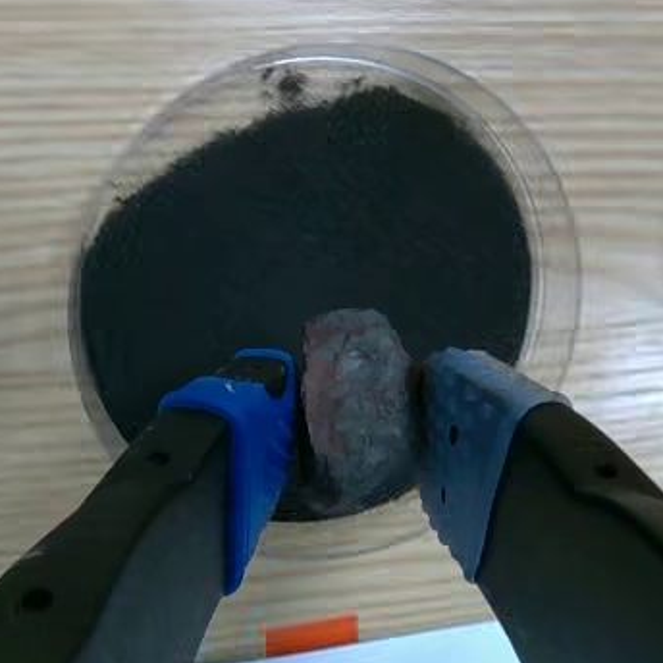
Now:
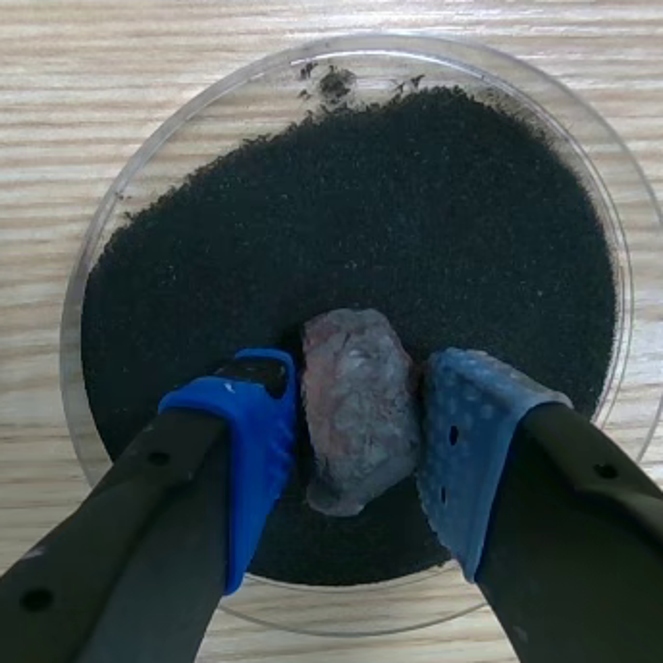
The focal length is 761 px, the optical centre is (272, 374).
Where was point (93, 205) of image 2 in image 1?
[97, 177]
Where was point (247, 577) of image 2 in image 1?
hidden
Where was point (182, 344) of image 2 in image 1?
[172, 297]
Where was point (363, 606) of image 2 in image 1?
[331, 532]
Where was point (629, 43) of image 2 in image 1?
[536, 41]
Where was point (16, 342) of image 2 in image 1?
[26, 298]
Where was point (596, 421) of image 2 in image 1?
[524, 361]
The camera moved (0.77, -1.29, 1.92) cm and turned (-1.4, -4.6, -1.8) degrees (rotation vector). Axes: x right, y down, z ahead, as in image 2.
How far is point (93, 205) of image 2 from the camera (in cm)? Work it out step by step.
Match in image 1: (97, 177)
Lens distortion: small
With the camera's turn undone = (97, 177) rotated by (1.4, 4.6, 1.8) degrees = (166, 156)
Parallax in x = 166 - 93 = 73 px
Pixels from centre = 166 - 272 = -106 px
Depth = (focal length · move right - pixels from centre · move ahead) / parallax = (761 · 0.77 - (-106) · 1.92) / 73 = (585.97 - (-203.52)) / 73 = 789.49 / 73 = 10.8 cm
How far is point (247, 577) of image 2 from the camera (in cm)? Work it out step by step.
Match in image 1: hidden, so can't triangulate
Depth by eye ≈ 13.7 cm
